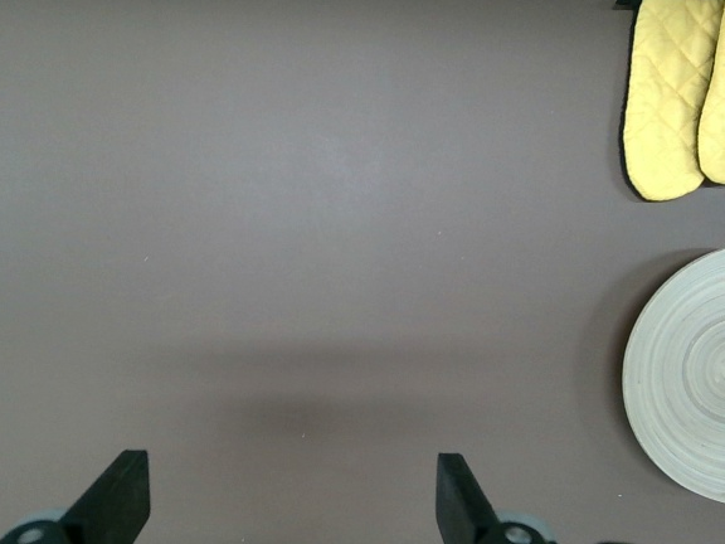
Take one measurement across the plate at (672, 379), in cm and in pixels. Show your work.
Real size ≈ 23.4 cm
Edges: (674, 276), (674, 479)
Size in the image = 479 - 276 = 203 px
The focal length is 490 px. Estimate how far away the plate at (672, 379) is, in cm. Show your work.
Depth = focal length × real size / size in the image = 490 × 23.4 / 203 = 56.5 cm
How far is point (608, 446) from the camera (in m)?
0.58
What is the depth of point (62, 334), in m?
0.57
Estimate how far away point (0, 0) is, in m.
0.55
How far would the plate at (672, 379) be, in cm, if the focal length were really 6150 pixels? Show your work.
Depth = focal length × real size / size in the image = 6150 × 23.4 / 203 = 708.9 cm
